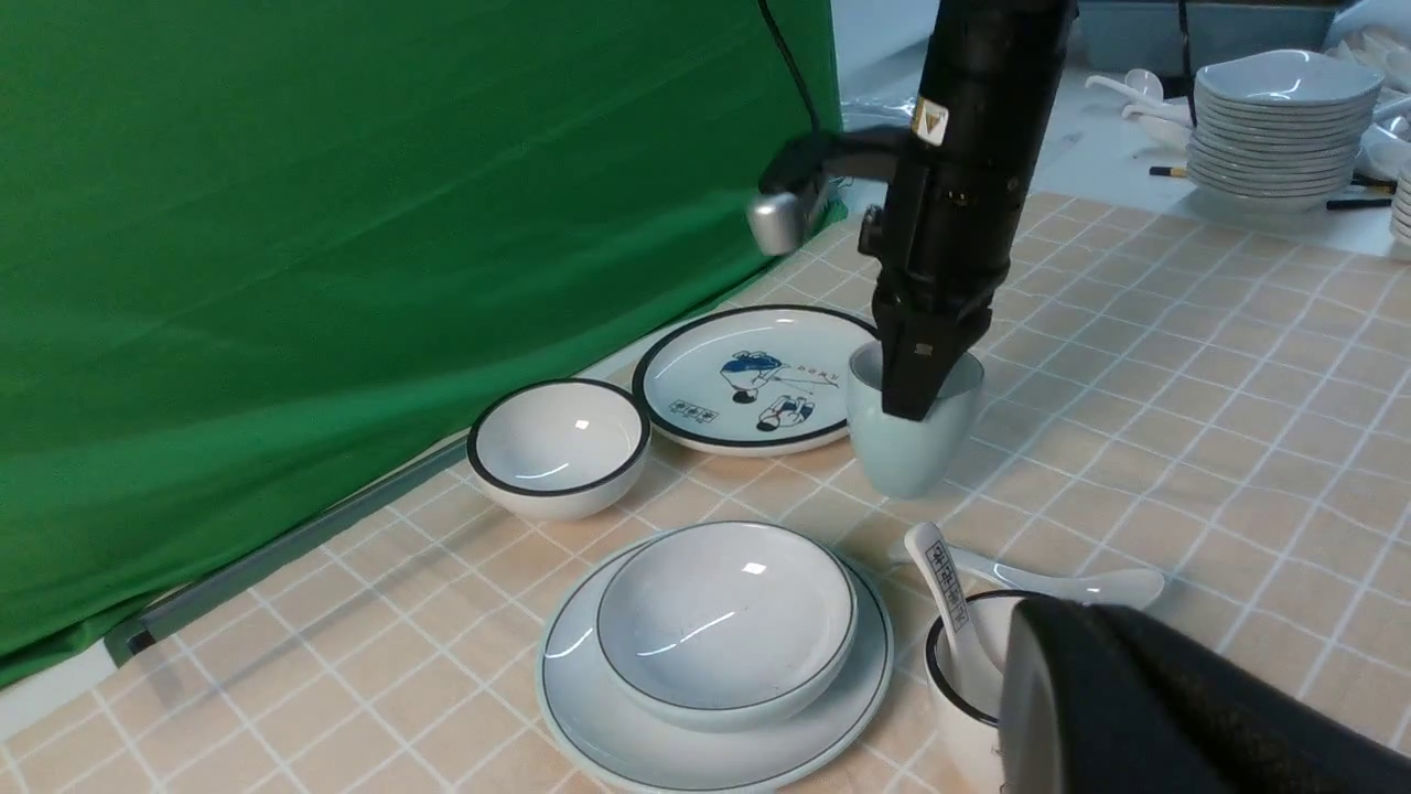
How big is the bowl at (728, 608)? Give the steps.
Physical span ~ 12.5 cm
Edge pixels: (596, 626), (855, 626)
Span in pixels = 855 - 596 = 259 px
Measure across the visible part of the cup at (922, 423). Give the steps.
Physical span ~ 6.5 cm
Edge pixels: (848, 414), (970, 430)
Span in pixels = sqrt((970 - 848)**2 + (430 - 414)**2) = 123 px
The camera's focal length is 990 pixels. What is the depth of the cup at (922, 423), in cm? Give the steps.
Distance = focal length * physical span / span in pixels = 990 * 6.5 / 123 = 52.3 cm
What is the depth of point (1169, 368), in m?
0.70
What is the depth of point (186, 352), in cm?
58.8
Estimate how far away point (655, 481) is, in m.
0.66
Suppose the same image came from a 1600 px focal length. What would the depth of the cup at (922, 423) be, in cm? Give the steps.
Distance = focal length * physical span / span in pixels = 1600 * 6.5 / 123 = 84.6 cm
